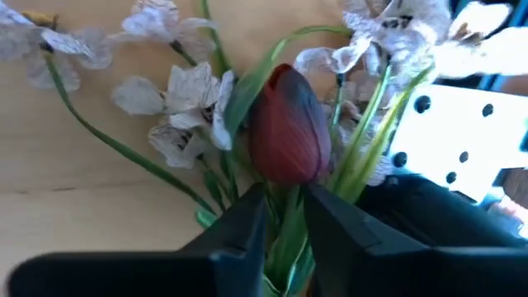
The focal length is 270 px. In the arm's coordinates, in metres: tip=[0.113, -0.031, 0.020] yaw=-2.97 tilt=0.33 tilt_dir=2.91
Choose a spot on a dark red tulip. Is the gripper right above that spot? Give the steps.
Dark red tulip: pixel (284, 124)
Going straight down, the gripper lands at: (288, 192)
Gap right in the image ≈ -0.002 m
Gap up in the image ≈ 0.029 m
Image right, in the arm's axes = (cos(yaw), sin(yaw)) = (cos(-2.97), sin(-2.97)) = (-0.985, -0.171)
Image up, in the arm's axes = (-sin(yaw), cos(yaw)) = (0.171, -0.985)
Move = gap right × image right + gap up × image up = -0.002 × (-0.985, -0.171) + 0.029 × (0.171, -0.985) = (0.007, -0.028) m
New position = tip + move = (0.113, -0.031) + (0.007, -0.028) = (0.120, -0.059) m
Distance to move = √(0.007² + (-0.028)²) = 0.029 m
Lined up (within 0.02 m)? 0.029 ≥ 0.02, so no
